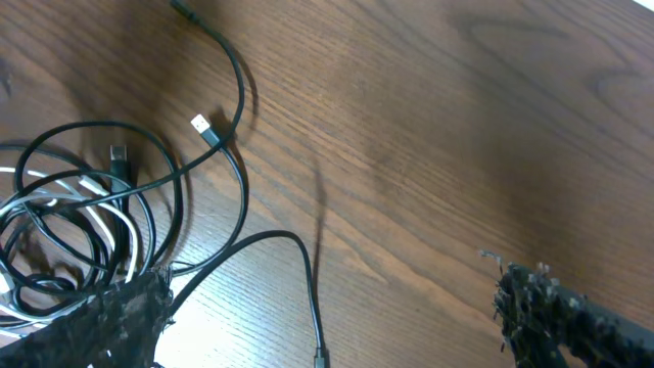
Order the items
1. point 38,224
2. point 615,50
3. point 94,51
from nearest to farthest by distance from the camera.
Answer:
point 38,224, point 94,51, point 615,50

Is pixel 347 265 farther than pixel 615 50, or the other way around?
pixel 615 50

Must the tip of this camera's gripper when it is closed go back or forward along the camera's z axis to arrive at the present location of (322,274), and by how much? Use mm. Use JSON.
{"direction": "forward", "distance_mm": 191}

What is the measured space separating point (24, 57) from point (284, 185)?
10.03 inches

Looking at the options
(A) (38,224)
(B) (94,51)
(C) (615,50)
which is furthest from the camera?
(C) (615,50)

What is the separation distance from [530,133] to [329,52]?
20.0cm

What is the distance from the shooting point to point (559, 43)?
1.030 ft

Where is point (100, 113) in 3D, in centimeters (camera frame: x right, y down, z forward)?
(-19.5, -6.0, 28.8)

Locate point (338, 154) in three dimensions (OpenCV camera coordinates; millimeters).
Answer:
(13, -24, 295)

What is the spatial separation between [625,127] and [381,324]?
0.964ft

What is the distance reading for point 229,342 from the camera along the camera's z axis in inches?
10.94

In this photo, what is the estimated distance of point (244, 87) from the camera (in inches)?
11.66

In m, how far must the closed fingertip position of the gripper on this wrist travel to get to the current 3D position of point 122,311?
0.050

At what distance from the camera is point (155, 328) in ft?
0.287

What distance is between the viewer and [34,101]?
0.286 meters

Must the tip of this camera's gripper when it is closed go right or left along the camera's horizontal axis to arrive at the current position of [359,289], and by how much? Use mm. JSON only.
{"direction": "right", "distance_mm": 31}

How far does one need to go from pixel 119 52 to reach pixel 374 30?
23.1 cm

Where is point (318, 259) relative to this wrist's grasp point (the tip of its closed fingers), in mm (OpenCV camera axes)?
(-4, 32, 192)

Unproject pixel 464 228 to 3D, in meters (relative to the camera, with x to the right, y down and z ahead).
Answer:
(0.125, 0.041, 0.295)

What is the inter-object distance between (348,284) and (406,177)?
0.350 ft

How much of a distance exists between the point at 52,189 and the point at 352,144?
0.261m

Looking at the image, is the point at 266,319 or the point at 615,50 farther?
the point at 615,50

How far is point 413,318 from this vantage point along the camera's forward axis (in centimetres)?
28.6

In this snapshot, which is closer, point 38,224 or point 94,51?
point 38,224

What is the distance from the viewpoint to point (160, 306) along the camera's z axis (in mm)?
90

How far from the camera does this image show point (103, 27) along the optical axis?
0.966ft

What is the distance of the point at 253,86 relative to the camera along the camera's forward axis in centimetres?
29.7
